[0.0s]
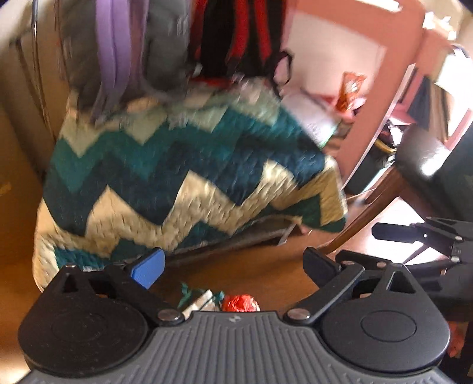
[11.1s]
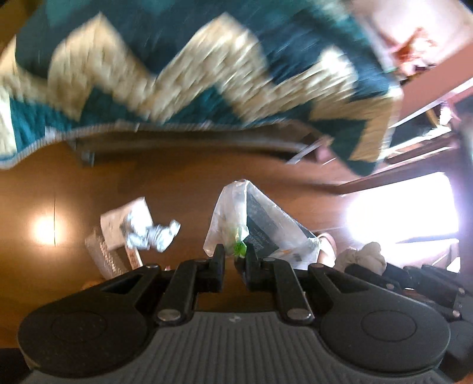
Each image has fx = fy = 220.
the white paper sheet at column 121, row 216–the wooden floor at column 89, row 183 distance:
127 millimetres
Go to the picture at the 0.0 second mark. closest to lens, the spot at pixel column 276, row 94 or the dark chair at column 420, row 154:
The dark chair at column 420, row 154
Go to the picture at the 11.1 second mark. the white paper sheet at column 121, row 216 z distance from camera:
476 millimetres
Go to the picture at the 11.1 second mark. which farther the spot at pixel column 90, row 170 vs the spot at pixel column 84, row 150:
The spot at pixel column 90, row 170
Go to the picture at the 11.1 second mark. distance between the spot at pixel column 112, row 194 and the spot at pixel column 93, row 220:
83 millimetres
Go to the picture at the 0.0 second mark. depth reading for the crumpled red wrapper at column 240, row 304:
550 millimetres
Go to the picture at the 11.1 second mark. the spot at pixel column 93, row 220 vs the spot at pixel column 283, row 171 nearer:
The spot at pixel column 93, row 220
